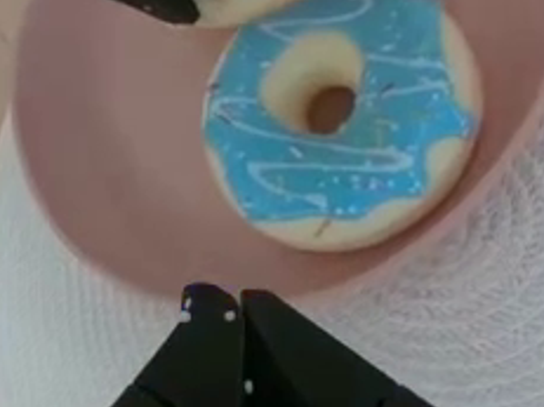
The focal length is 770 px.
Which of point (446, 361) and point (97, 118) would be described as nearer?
point (446, 361)

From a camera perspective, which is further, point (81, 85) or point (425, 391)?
point (81, 85)

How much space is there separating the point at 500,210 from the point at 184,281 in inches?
3.72

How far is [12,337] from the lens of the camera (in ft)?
0.945

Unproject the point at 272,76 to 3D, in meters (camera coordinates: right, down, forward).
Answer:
(-0.001, -0.038, 0.229)

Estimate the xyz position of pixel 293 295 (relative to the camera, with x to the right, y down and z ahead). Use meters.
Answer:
(0.005, 0.026, 0.219)

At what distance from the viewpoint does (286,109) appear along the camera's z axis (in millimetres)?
230

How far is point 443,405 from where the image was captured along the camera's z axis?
0.730 feet

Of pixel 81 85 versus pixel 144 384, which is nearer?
pixel 144 384

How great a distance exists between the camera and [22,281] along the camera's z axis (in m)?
0.292

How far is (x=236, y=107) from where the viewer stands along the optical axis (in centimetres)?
23.1

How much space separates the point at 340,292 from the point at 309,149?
0.041 meters

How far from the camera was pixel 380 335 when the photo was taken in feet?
0.766

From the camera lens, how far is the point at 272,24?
23.3 centimetres

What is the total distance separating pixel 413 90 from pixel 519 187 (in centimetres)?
4.4

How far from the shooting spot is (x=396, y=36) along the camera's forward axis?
0.708 feet

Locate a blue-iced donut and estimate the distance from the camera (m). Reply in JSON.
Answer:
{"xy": [335, 111], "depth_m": 0.237}

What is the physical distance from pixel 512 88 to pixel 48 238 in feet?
0.573
